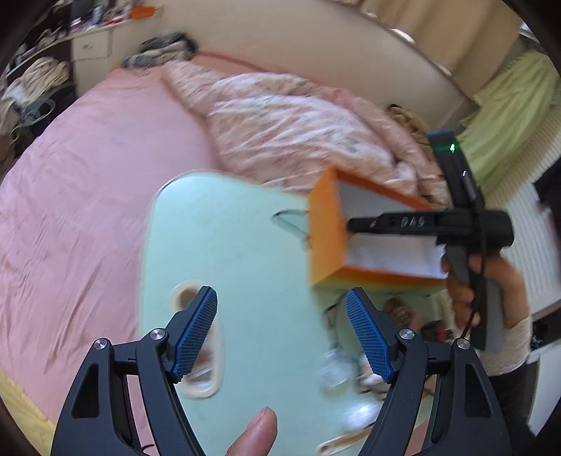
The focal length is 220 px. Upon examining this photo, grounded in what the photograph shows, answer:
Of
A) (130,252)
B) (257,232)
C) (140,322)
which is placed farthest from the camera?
(130,252)

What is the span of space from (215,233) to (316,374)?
17.9 centimetres

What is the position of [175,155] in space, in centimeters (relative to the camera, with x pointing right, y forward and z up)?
(-29.2, 52.0, 21.8)

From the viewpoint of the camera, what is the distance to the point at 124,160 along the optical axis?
1.506 ft

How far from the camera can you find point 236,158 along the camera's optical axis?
0.46 metres

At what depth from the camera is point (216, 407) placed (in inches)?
5.35

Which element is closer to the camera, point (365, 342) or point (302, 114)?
point (365, 342)

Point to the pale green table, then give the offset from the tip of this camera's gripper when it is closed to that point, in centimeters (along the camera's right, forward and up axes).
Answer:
(238, 253), offset (-4.2, 8.6, 1.6)

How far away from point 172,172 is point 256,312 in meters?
0.46

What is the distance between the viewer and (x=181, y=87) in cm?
61.7

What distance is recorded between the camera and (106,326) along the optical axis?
289 mm

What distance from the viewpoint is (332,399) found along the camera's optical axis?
168 mm

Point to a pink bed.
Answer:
[87, 193]

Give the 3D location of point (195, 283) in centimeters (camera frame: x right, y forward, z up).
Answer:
(-7.9, 18.7, -4.6)

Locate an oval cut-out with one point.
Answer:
(204, 369)

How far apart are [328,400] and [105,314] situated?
41.7 cm

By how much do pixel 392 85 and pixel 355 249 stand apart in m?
1.17

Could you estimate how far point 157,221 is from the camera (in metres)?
0.20

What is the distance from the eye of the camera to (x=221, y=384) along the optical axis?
14.9cm

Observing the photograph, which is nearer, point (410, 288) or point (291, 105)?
point (410, 288)
